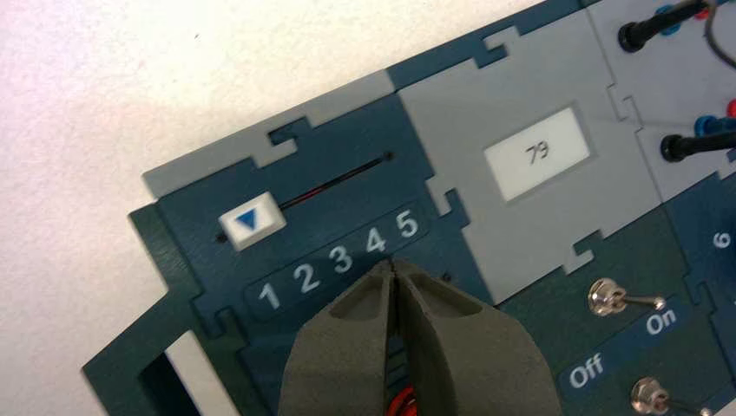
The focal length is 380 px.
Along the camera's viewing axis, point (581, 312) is 6.7 inches out.
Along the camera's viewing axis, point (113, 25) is 8.2 inches out.
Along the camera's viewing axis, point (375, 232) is 5.9 inches out.
